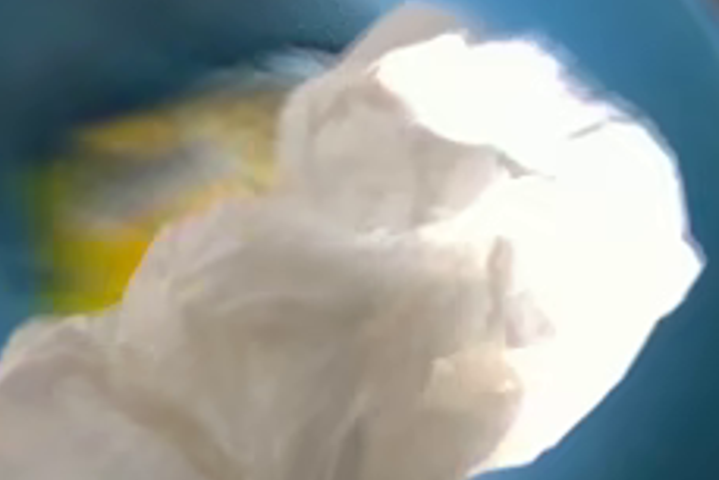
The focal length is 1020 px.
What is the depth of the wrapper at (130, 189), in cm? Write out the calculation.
Actual size ≈ 7.6 cm
Opposite edges: (38, 262), (297, 57)
Size in pixels = √((297 − 38)² + (262 − 57)²) = 330 px
Depth = focal length × actual size ÷ size in pixels = 1020 × 7.6 ÷ 330 = 23.5 cm
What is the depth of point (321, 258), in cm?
9.5
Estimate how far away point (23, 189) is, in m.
0.225
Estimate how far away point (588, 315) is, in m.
0.098
